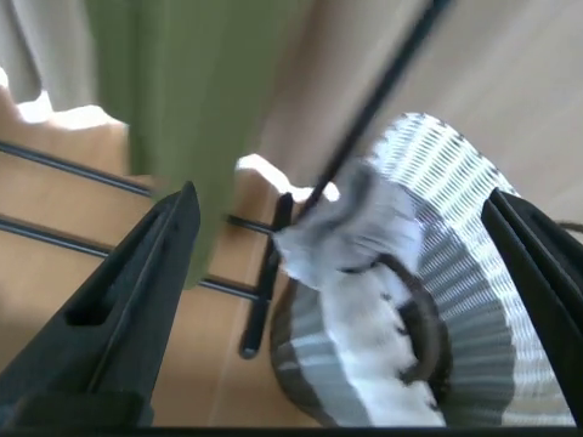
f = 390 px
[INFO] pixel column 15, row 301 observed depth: 69.3cm
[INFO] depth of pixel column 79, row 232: 76.7cm
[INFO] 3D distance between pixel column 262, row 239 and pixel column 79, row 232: 35.6cm
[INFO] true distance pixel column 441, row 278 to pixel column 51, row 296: 72.5cm
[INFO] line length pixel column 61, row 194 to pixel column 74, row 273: 16.2cm
